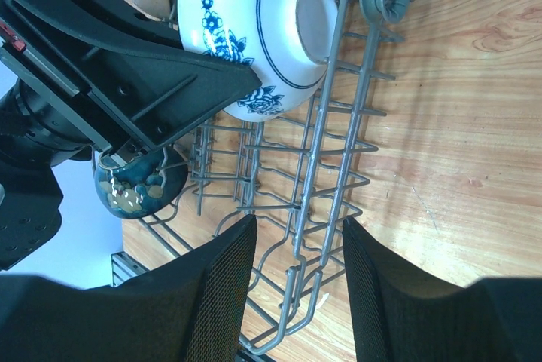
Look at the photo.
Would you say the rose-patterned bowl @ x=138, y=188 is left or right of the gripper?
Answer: left
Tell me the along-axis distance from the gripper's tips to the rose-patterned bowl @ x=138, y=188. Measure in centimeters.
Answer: It's 17.4cm.
